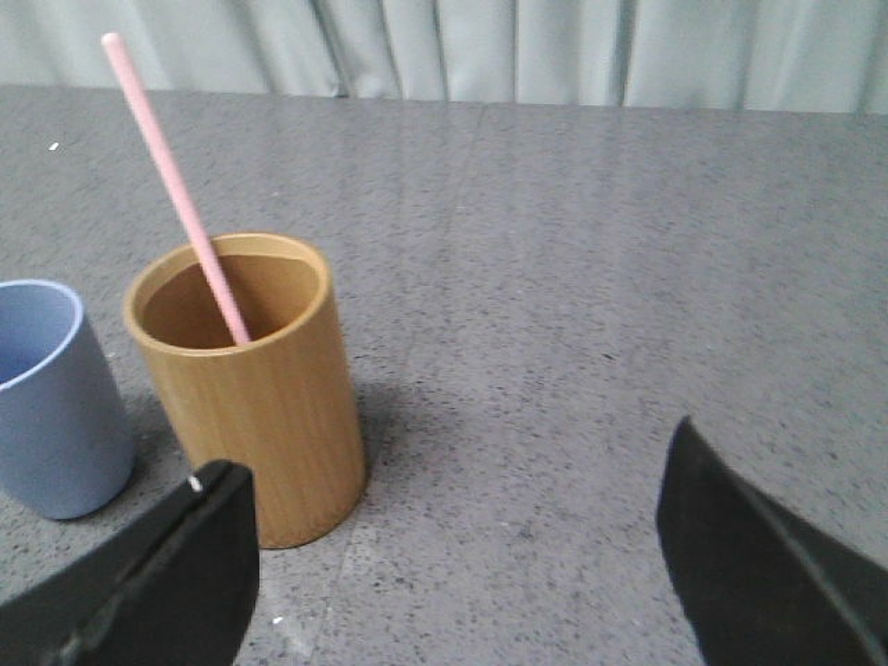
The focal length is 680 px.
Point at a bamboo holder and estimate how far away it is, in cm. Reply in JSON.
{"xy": [261, 387], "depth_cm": 26.3}
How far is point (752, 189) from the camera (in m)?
0.558
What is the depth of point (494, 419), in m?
0.387
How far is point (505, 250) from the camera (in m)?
0.511
